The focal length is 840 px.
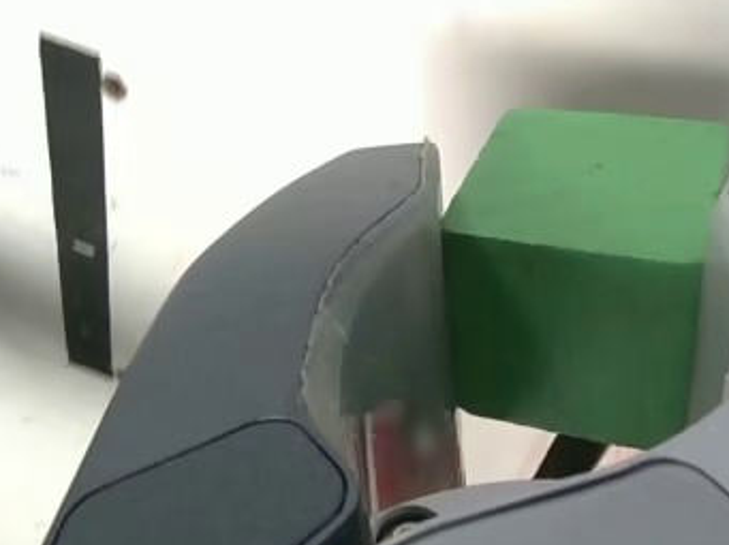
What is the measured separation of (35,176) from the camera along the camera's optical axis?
28.9 centimetres

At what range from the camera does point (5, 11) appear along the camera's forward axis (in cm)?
24.9

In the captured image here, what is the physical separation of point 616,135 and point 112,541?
0.096m

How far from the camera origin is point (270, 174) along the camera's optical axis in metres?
0.256

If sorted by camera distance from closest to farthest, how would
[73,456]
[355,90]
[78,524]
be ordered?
[78,524] < [355,90] < [73,456]

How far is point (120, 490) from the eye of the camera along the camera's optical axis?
0.074m

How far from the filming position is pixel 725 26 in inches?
7.29

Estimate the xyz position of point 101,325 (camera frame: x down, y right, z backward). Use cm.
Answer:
(2.0, -9.9, -32.9)

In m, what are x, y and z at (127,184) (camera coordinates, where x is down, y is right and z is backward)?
(-0.029, -0.076, -0.278)

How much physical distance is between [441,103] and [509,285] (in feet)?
0.382

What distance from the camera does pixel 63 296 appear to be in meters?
0.325

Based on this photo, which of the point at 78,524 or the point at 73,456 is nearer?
the point at 78,524

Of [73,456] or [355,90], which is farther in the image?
[73,456]

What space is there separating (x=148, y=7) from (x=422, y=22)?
0.078 metres

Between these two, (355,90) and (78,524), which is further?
(355,90)

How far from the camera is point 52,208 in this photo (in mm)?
296

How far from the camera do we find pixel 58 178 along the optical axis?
286 millimetres

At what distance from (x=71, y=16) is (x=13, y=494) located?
28.4 cm

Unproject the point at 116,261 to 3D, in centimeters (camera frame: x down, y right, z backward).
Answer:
(-0.4, -8.7, -30.3)

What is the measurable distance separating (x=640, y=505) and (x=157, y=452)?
0.042m

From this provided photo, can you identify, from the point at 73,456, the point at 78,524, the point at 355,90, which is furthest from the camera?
the point at 73,456

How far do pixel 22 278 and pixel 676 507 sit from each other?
306 millimetres

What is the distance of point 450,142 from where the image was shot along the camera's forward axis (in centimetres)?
22.9
